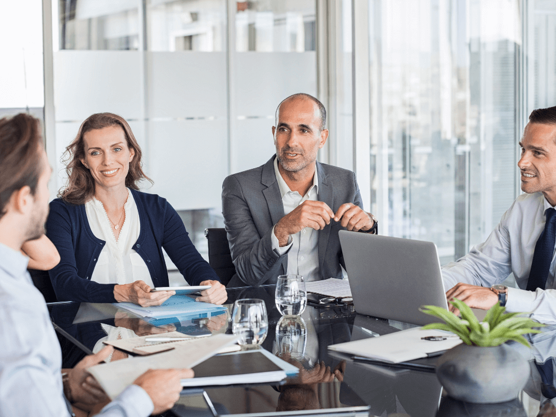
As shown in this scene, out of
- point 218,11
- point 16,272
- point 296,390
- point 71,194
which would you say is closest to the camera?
point 16,272

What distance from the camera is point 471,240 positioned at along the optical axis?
4.54m

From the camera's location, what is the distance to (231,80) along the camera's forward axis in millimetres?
5285

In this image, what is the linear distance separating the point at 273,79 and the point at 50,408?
15.5ft

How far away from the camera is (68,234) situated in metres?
2.47

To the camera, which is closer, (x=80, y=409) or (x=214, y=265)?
(x=80, y=409)

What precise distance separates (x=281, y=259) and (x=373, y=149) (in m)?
2.13

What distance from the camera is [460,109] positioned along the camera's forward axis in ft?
14.7

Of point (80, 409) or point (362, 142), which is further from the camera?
point (362, 142)

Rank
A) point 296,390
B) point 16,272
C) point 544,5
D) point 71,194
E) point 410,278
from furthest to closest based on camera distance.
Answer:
1. point 544,5
2. point 71,194
3. point 410,278
4. point 296,390
5. point 16,272

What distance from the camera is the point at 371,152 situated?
178 inches

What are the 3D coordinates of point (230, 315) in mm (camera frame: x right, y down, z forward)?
(-140, 317, 1926)

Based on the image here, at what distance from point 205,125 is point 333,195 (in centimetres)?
257

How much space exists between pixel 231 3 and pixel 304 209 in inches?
132

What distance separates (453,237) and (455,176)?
433mm

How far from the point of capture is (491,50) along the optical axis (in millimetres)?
4384

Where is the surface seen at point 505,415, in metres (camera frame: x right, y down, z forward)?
(0.40, 0.37, 1.15)

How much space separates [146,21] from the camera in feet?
16.7

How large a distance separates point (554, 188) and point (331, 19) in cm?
367

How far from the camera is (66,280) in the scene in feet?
7.52

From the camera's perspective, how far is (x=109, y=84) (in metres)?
4.96

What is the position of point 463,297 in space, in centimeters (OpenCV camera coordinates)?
(53, 25, 184)

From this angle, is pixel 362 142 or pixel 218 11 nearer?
pixel 362 142
